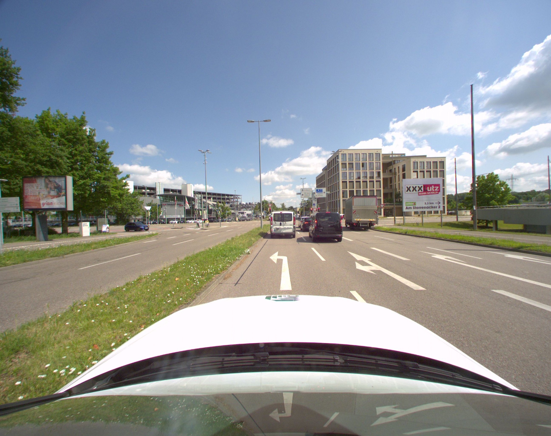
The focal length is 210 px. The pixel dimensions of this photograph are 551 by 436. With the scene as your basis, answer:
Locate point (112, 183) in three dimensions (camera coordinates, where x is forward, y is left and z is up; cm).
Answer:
(2799, 2264, 447)

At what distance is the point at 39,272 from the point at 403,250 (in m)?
13.7

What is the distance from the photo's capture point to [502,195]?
98.9ft

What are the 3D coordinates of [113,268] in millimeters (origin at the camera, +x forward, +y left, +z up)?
(6925, 5562, -1719)

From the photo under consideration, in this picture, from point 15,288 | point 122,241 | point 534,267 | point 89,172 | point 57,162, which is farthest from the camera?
point 89,172

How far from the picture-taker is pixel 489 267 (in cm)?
605

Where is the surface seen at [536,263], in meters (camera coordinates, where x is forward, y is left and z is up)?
(6.51, -8.13, -1.46)

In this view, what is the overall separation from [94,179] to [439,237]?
3576 cm

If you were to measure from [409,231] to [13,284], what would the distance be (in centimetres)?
2217

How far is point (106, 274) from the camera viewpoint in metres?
5.97

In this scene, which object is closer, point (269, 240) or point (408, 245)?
point (408, 245)

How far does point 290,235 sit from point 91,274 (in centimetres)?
1121

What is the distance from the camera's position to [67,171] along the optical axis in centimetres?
2275

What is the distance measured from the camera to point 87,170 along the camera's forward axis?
81.1ft

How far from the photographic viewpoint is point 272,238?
589 inches

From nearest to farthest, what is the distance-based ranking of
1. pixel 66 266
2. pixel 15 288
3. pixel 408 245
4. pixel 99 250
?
pixel 15 288
pixel 66 266
pixel 408 245
pixel 99 250

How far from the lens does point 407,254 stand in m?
8.36

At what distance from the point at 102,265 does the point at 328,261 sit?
8183 millimetres

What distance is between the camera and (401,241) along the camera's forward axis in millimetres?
12298

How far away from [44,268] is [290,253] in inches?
367

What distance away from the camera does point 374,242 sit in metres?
12.1

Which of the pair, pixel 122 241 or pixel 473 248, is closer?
pixel 473 248

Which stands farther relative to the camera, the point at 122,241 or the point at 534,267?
the point at 122,241
